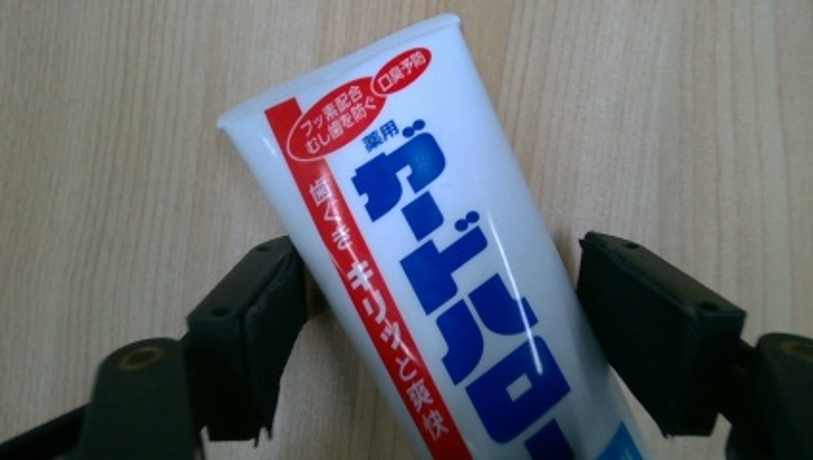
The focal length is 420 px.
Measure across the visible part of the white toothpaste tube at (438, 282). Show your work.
Actual size: about 4.4 cm
Edges: (343, 325), (548, 234)
Size in the image = sqrt((548 - 343)^2 + (325 - 234)^2) = 224 px
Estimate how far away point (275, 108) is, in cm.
8.3
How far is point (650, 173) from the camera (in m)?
0.11
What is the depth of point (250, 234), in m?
0.11
